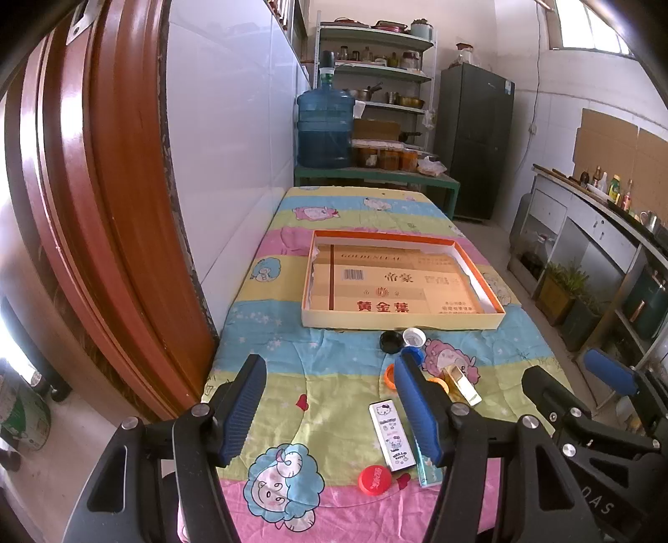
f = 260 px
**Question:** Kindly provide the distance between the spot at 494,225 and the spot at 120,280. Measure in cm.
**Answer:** Approximately 272.9 cm.

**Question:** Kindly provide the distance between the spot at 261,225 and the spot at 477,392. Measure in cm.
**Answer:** Approximately 50.9 cm.

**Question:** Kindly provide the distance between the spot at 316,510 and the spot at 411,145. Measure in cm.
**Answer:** Approximately 245.6 cm.

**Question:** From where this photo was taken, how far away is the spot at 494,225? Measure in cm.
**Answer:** Approximately 210.5 cm.

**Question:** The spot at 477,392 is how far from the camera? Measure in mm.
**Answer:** Approximately 255 mm.

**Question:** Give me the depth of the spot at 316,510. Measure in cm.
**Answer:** Approximately 16.2 cm.

